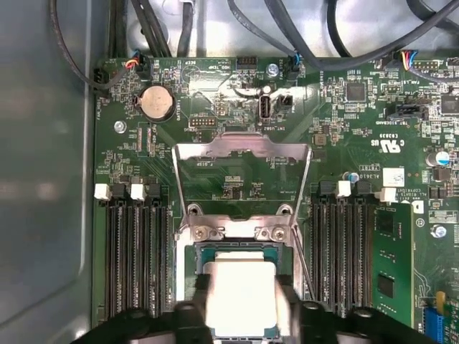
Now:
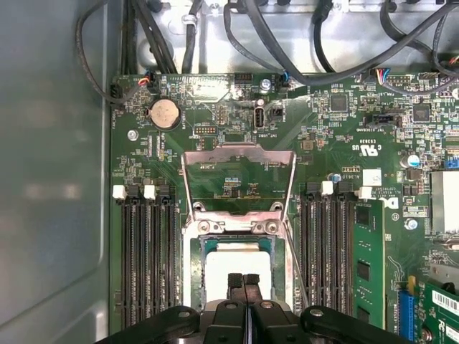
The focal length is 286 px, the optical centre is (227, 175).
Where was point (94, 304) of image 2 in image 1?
[74, 320]
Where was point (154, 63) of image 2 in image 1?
[146, 46]
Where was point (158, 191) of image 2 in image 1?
[147, 191]
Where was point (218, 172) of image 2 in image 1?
[217, 170]
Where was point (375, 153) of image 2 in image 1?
[397, 150]
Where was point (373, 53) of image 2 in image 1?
[394, 36]
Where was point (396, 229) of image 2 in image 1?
[422, 237]
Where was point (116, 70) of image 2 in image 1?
[103, 54]
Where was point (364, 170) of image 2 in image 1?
[385, 169]
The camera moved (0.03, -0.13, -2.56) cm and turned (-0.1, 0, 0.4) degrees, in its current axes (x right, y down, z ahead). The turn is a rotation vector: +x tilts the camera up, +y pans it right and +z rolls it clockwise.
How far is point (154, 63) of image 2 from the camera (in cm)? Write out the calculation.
Match in image 1: (146, 46)
Lens distortion: small
Corrected for the turn = (146, 46) rotated by (0.1, 0, -0.4) degrees = (145, 46)
Shift in y = 46 - 63 = -17 px
Pixels from centre = 46 - 175 = -129 px
Depth = (focal length * move down - pixels from centre * move ahead) / shift = (286 * (-0.13) - (-129) * (-2.56)) / (-17) = (-37.18 - 330.24) / (-17) = -367.42 / (-17) = 21.6 cm
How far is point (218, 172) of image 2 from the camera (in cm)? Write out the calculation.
Match in image 1: (217, 170)
Lens distortion: small
Corrected for the turn = (217, 170) rotated by (0.1, 0, -0.4) degrees = (217, 170)
Shift in y = 170 - 172 = -2 px, too small to triangulate
Depth: about 20.0 cm
